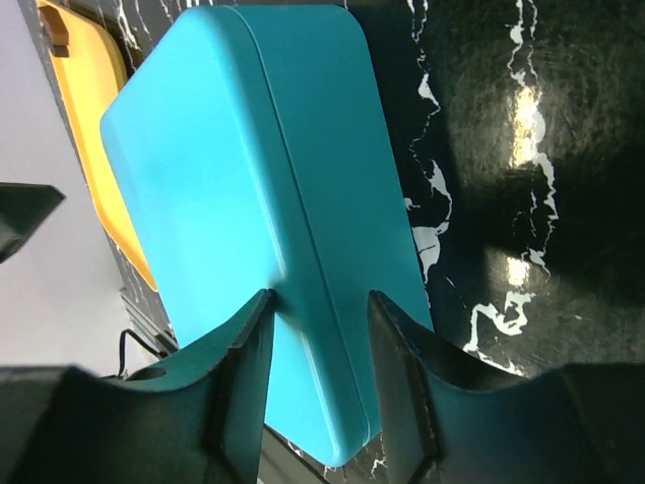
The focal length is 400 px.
What distance separates point [125, 433] from the camera?
A. 73 mm B. 47 mm
B
Tell me the distance between point [230, 35] and point [572, 160].
A. 110 mm B. 202 mm
A
How much is the distance from point [125, 433] to point [479, 228]?
A. 134 mm B. 206 mm C. 314 mm
A
what is distance between point [445, 61] and point [129, 183]
A. 461 mm B. 119 mm C. 187 mm D. 294 mm
C
Quick one: depth of point [445, 61]?
A. 136 mm B. 422 mm C. 78 mm D. 240 mm
A
does point [129, 183] sit further than 100 mm away from the lens
A. Yes B. No
A
Who is nearer to the camera, point [572, 160] or point [427, 61]?
A. point [427, 61] B. point [572, 160]
B
